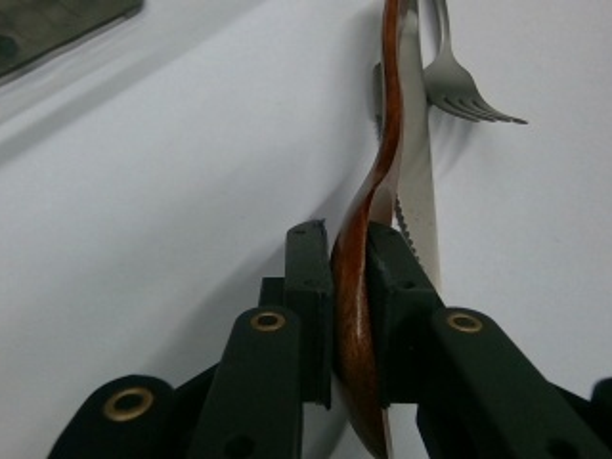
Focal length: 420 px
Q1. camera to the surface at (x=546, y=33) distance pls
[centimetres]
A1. 20 cm

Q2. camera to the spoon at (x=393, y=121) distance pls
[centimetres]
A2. 12 cm

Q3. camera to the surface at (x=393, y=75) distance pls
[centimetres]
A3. 14 cm

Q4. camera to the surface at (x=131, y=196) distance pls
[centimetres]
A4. 13 cm

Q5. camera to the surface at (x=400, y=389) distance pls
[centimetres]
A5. 8 cm

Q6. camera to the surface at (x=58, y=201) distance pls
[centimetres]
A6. 13 cm

